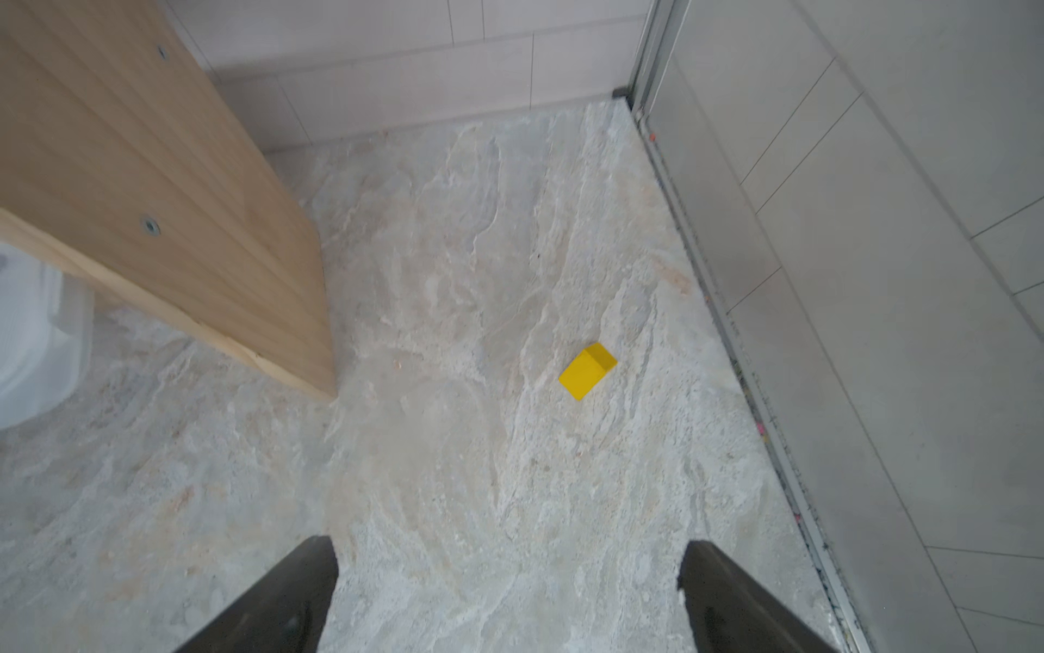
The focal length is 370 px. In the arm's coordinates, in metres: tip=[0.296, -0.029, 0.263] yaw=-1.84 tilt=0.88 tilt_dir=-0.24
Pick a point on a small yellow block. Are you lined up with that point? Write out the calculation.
Small yellow block: at (588, 370)
Going straight down, the gripper lands at: (516, 530)
Gap right in the image ≈ 0.071 m
Gap up in the image ≈ 0.132 m
Image right, in the arm's axes = (cos(yaw), sin(yaw)) = (cos(-1.84), sin(-1.84)) = (-0.266, -0.964)
Image up, in the arm's axes = (-sin(yaw), cos(yaw)) = (0.964, -0.266)
Move = gap right * image right + gap up * image up = 0.071 * (-0.266, -0.964) + 0.132 * (0.964, -0.266) = (0.108, -0.104) m
Goal = tip + move = (0.296, -0.029) + (0.108, -0.104) = (0.404, -0.133) m
Length of the move = sqrt(0.108^2 + (-0.104)^2) = 0.150 m
Lined up (within 0.02 m)? 0.150 >= 0.02, so no
